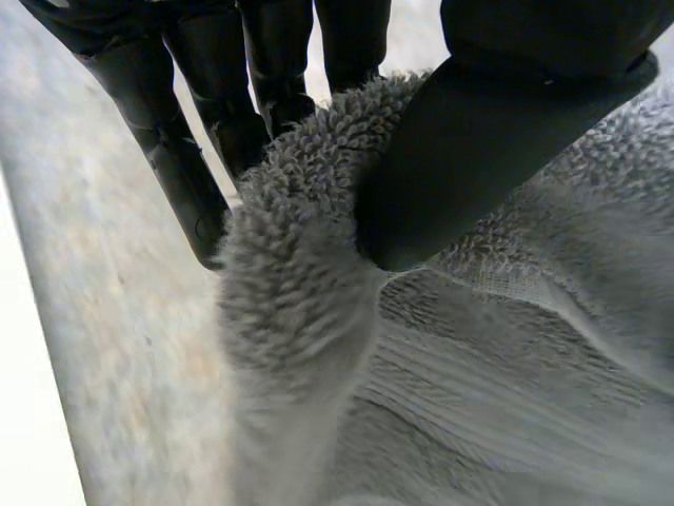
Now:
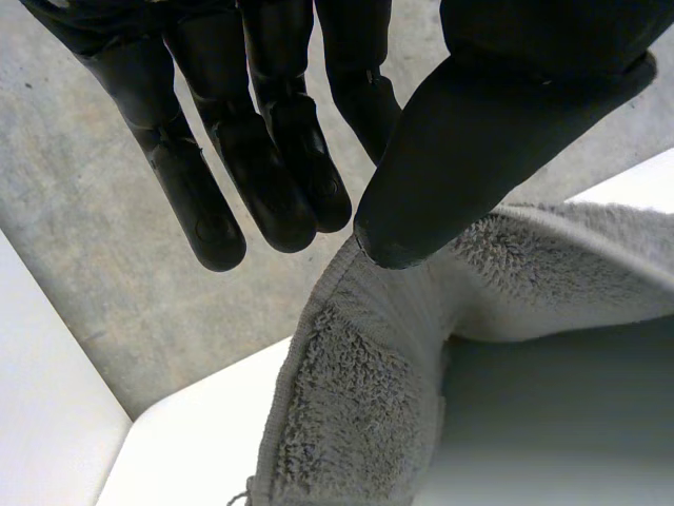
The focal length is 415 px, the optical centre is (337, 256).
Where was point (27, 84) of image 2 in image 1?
[148, 340]
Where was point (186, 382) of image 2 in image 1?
out of view
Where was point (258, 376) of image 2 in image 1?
out of view
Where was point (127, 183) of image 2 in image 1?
[218, 441]
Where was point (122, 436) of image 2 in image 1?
out of view
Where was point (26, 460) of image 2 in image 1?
out of view
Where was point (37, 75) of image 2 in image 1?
[158, 331]
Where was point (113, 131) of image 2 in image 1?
[214, 385]
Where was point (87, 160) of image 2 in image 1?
[184, 415]
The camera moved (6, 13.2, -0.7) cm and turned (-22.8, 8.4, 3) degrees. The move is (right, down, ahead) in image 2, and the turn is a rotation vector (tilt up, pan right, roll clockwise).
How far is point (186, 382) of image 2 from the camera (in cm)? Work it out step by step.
Match in image 1: out of view, so can't triangulate
Estimated depth ~ 64.8 cm
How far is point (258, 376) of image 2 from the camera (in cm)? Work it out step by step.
Match in image 1: out of view, so can't triangulate
Estimated depth ~ 57.7 cm
